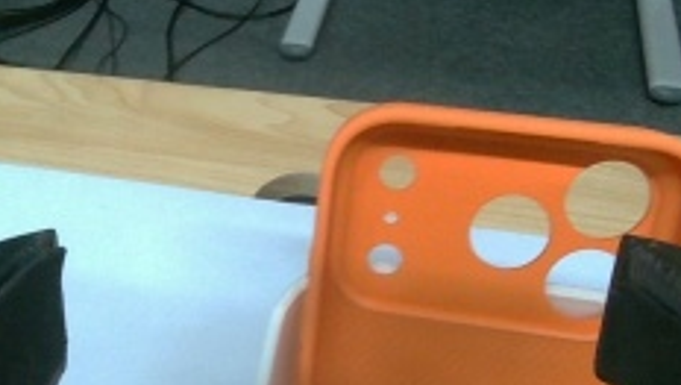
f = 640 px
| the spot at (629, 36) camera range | 58.8 inches |
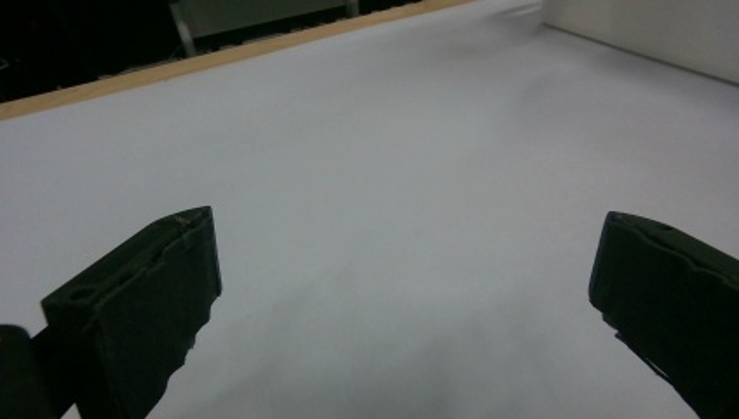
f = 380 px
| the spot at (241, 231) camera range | 8.2 inches |
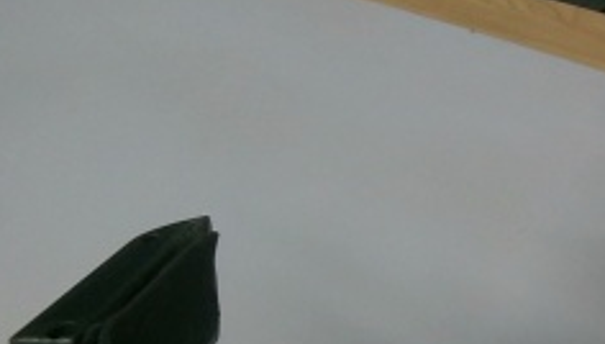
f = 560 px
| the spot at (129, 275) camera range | 3.0 inches |
